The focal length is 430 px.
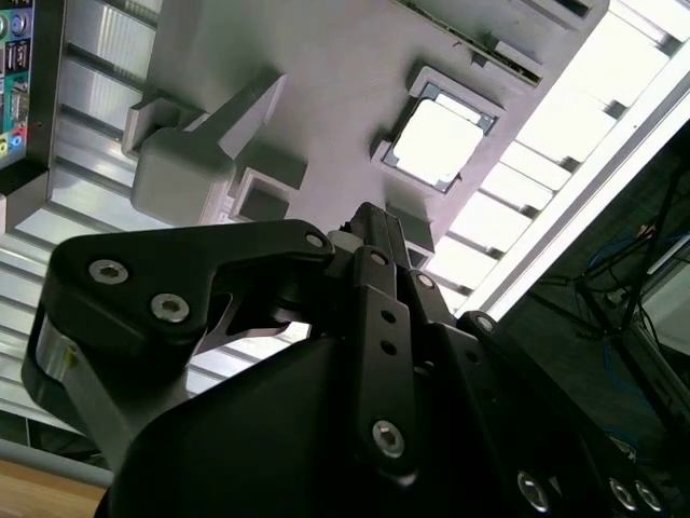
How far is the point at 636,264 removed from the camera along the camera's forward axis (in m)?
1.191

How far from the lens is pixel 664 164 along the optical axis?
1.108 meters

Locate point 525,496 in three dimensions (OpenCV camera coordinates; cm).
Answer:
(2.8, 3.7, 6.4)

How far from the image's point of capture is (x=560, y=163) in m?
0.280

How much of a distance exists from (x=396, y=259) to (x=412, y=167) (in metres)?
0.140

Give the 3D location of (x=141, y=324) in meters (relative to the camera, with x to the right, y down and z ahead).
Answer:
(-0.033, 0.011, 0.069)

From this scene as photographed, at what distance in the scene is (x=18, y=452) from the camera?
2.606 ft

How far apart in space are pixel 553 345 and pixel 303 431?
1601 millimetres

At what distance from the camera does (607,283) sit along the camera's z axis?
125.6cm

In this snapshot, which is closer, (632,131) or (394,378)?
(394,378)

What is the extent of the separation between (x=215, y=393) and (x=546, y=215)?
287 millimetres

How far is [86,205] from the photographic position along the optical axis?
315 millimetres

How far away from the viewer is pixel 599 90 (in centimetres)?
25.2

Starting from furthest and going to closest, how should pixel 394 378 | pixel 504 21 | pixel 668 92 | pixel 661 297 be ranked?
pixel 661 297 → pixel 668 92 → pixel 504 21 → pixel 394 378

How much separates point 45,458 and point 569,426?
101.4 centimetres

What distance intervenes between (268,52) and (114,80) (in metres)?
0.103

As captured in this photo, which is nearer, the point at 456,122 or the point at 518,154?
the point at 456,122

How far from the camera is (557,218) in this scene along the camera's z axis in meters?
0.301

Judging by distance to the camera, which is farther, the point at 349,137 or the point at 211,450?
the point at 349,137

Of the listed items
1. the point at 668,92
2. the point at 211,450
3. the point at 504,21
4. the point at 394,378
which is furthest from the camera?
the point at 668,92

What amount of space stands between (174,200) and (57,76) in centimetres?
17.5

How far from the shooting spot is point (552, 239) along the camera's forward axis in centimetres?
31.0

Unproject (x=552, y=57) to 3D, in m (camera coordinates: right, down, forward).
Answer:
(0.117, -0.111, 0.238)
